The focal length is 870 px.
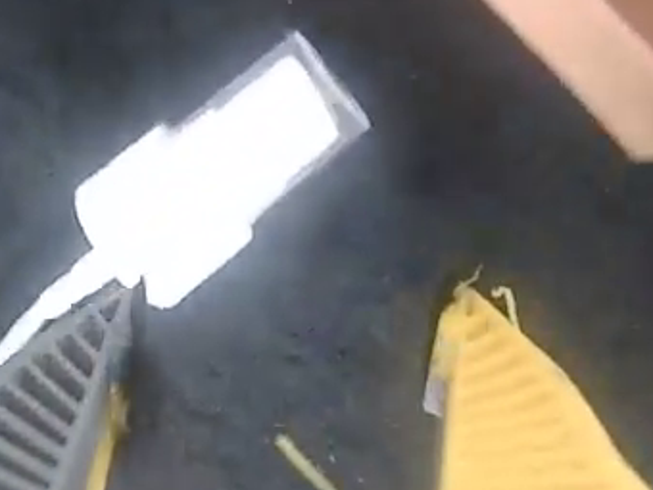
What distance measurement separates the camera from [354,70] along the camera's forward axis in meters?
0.14

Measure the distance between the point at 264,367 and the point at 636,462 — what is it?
72 millimetres

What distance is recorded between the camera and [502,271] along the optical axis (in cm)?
15.3

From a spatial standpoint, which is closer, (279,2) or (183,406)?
(279,2)

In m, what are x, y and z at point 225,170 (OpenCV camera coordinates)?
(-0.017, -0.012, 0.142)

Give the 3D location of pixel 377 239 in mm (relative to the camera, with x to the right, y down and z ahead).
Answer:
(9, -1, 149)

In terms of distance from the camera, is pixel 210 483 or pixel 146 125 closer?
pixel 146 125

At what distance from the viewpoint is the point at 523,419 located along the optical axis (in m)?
0.11

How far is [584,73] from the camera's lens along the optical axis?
0.307 feet

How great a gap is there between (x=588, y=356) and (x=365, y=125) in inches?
2.34

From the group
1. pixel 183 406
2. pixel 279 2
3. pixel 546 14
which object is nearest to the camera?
pixel 546 14

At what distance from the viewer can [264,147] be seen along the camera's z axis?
14.1cm

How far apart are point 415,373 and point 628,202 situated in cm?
4.7

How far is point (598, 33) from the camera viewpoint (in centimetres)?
9.1

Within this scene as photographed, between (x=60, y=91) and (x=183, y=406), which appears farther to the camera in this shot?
(x=183, y=406)

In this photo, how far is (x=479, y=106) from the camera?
0.457 feet

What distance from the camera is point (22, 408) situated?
0.10 meters

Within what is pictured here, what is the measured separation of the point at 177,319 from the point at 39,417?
0.06 metres

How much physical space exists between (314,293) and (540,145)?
0.147 ft

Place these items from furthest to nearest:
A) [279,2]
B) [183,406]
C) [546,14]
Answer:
1. [183,406]
2. [279,2]
3. [546,14]

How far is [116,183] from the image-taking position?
142mm

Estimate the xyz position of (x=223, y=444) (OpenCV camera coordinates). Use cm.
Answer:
(-2.0, 3.8, 16.7)

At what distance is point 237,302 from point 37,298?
0.04m
